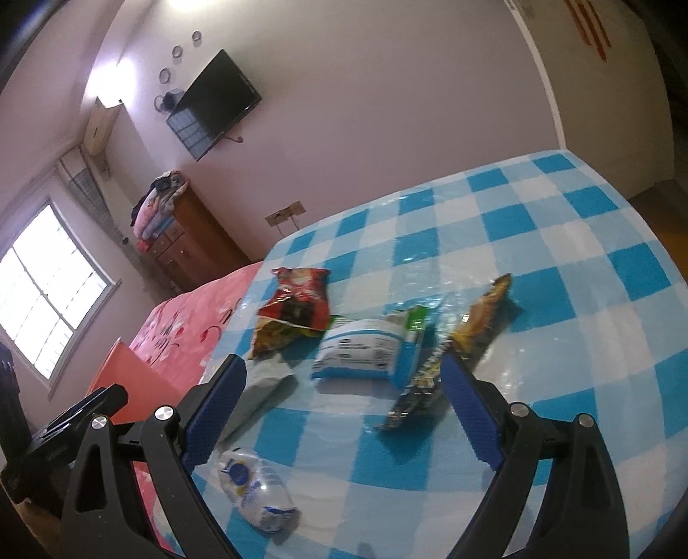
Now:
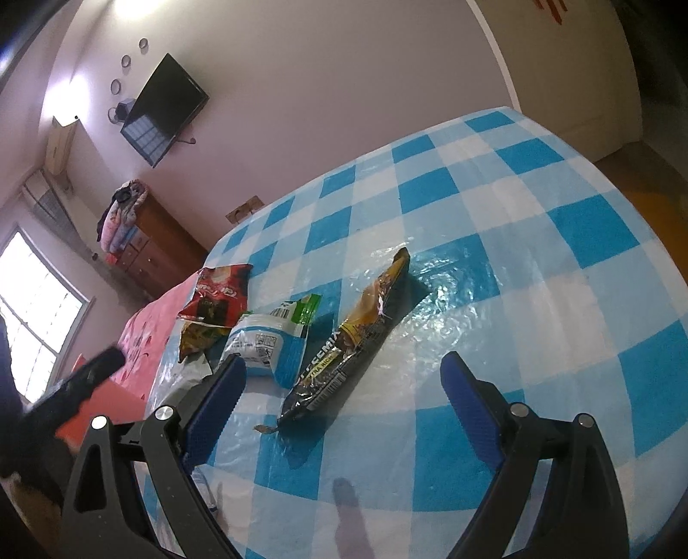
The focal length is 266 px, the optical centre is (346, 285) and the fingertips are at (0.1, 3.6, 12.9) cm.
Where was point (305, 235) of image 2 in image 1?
[391, 248]
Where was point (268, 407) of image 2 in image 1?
[369, 408]
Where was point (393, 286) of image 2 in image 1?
[498, 304]
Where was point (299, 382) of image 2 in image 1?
[415, 383]
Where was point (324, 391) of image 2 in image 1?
[441, 391]
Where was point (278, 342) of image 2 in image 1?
[396, 346]
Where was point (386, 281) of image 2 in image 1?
[493, 299]
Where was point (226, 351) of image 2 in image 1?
[328, 352]
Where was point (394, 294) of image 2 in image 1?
[497, 311]
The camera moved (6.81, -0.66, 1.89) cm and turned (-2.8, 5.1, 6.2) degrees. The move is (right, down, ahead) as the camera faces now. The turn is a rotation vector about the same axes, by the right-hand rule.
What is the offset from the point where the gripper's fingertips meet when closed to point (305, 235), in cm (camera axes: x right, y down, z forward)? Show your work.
In image 1: (391, 248)
Lens distortion: small
With the camera's turn undone = (391, 248) rotated by (2.8, -5.1, -6.2) degrees = (362, 232)
Disparity in x = 362 - 305 = 57 px
Pixels from centre = 362 - 346 = 16 px
Depth = (focal length * move right - pixels from centre * move ahead) / disparity = (266 * 6.81 - 16 * 1.89) / 57 = (1811.46 - 30.24) / 57 = 1781.22 / 57 = 31.2 cm
Right of the camera = (x - centre x) * depth / focal length = (305 - 346) * 31.2 / 266 = -4.8 cm
Down from the camera = (y - centre y) * depth / focal length = (235 - 285) * 31.2 / 266 = -5.9 cm
Offset = (right, down, depth) - fingertips = (-4.8, -5.9, 31.2) - (0.1, 3.6, 12.9) = (-4.9, -9.5, 18.3) cm
Between the fingers? no
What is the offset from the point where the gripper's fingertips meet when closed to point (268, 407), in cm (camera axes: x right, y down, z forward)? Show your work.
In image 1: (369, 408)
Lens distortion: too large to triangulate
Depth ≈ 17.8 cm
Right of the camera ≈ -5.9 cm
Down from the camera ≈ 9.2 cm
Offset = (right, down, depth) - fingertips = (-5.9, 9.2, 17.8) - (0.1, 3.6, 12.9) = (-6.0, 5.6, 4.9) cm
Between the fingers? no
